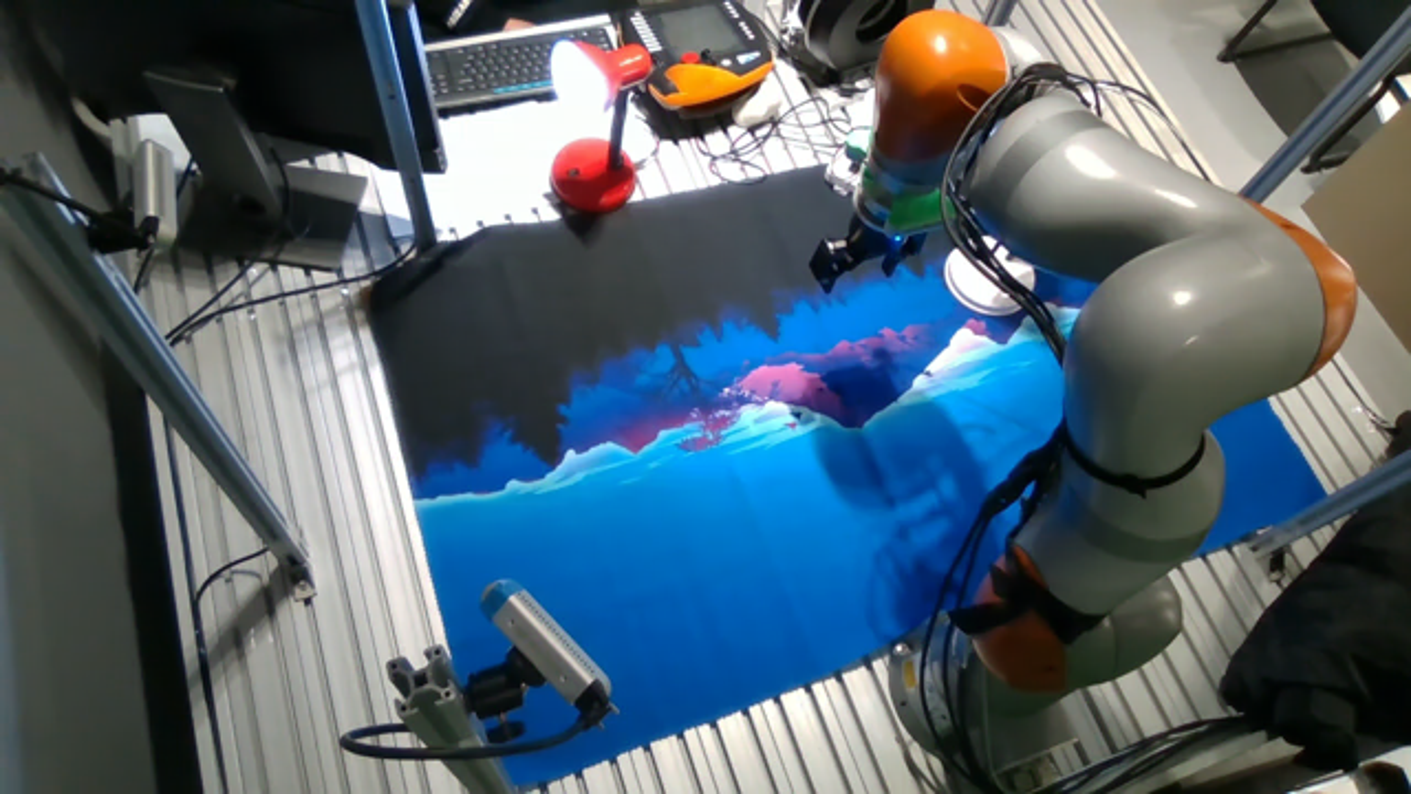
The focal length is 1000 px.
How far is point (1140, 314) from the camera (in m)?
0.707
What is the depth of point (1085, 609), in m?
0.902
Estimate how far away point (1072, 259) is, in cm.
84.8
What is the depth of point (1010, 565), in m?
0.952
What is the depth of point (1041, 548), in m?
0.920
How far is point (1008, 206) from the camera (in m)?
0.859
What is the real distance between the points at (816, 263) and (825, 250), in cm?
3.8
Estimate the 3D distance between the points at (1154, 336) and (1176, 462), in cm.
12.6
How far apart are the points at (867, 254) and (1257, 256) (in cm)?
57.5
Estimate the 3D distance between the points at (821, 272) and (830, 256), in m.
0.032
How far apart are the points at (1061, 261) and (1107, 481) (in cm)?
19.0
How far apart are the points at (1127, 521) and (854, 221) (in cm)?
52.4
